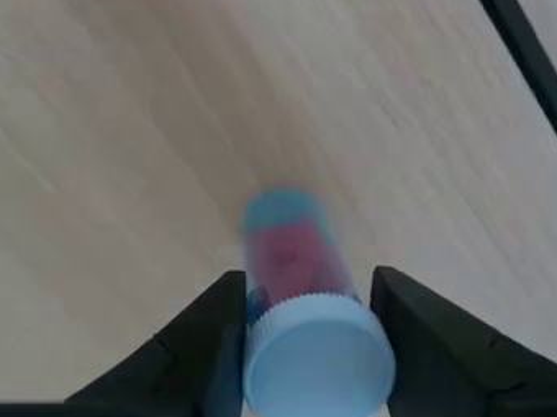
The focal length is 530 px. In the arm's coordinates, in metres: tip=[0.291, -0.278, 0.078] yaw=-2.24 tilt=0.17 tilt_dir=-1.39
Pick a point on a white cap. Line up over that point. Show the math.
White cap: pixel (318, 357)
Where the gripper would land: (306, 290)
Error right in the image ≈ -0.004 m
Error up in the image ≈ 0.000 m
Image right, in the arm's axes = (cos(yaw), sin(yaw)) = (cos(-2.24), sin(-2.24)) = (-0.620, -0.784)
Image up, in the arm's axes = (-sin(yaw), cos(yaw)) = (0.784, -0.620)
Move = error right · image right + error up · image up = -0.004 · (-0.620, -0.784) + 0.000 · (0.784, -0.620) = (0.002, 0.003) m
Goal = tip + move = (0.291, -0.278) + (0.002, 0.003) = (0.293, -0.275) m
Distance to move = √(0.002² + 0.003²) = 0.004 m
Lined up to begin with (within 0.02 m)? 0.004 < 0.02, so yes
